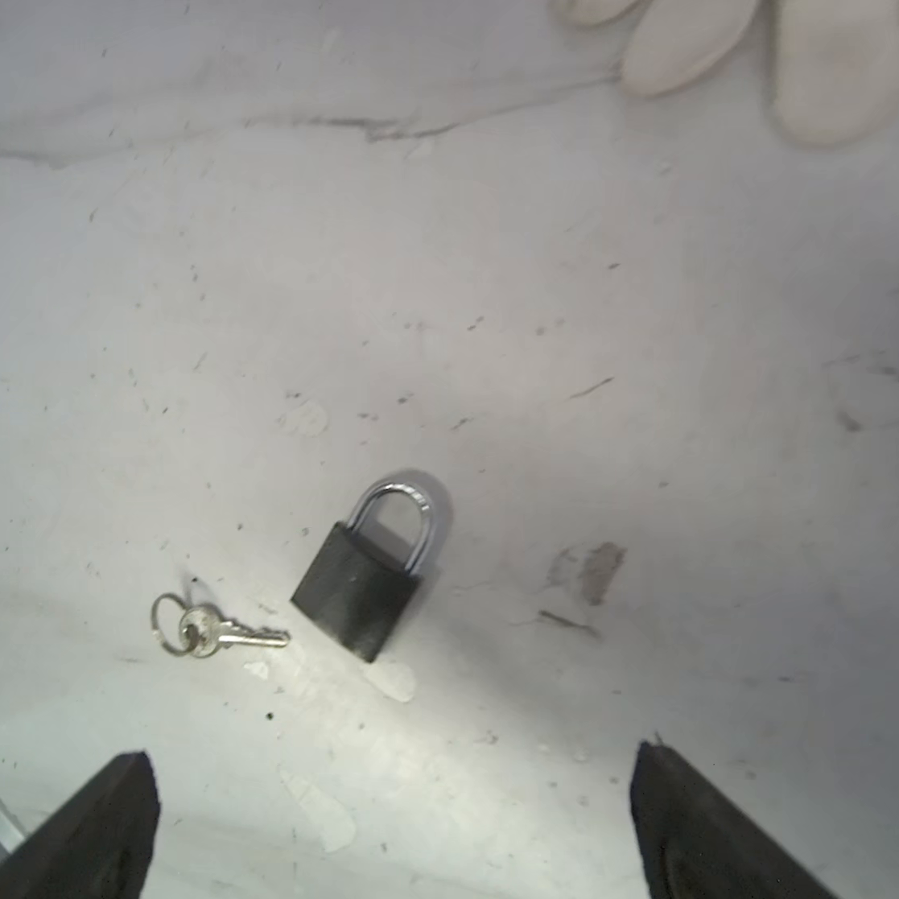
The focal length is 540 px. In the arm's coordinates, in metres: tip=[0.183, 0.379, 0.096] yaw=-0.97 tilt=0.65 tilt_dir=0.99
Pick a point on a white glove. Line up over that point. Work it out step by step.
White glove: pixel (843, 45)
Going straight down, the gripper lands at: (448, 673)
Gap right in the image ≈ 0.114 m
Gap up in the image ≈ 0.164 m
Image right, in the arm's axes = (cos(yaw), sin(yaw)) = (cos(-0.97), sin(-0.97)) = (0.565, -0.825)
Image up, in the arm's axes = (-sin(yaw), cos(yaw)) = (0.825, 0.565)
Move = gap right × image right + gap up × image up = 0.114 × (0.565, -0.825) + 0.164 × (0.825, 0.565) = (0.200, -0.001) m
Goal = tip + move = (0.183, 0.379) + (0.200, -0.001) = (0.383, 0.378) m
Length of the move = √(0.200² + (-0.001)²) = 0.200 m
Lined up before the move (within 0.02 m)? 0.200 ≥ 0.02, so no
